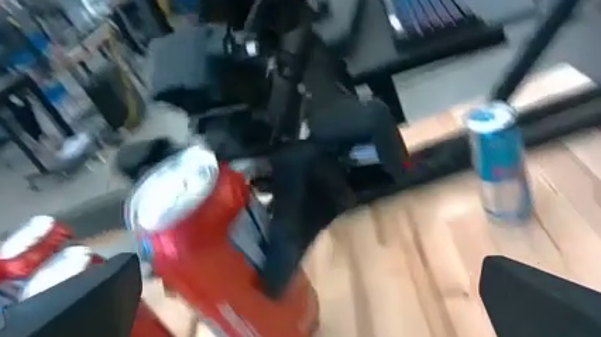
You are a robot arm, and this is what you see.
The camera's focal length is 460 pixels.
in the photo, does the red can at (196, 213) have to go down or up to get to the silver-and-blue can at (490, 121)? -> up
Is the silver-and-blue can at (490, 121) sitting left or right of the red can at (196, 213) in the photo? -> right
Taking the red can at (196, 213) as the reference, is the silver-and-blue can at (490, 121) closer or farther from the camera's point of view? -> farther
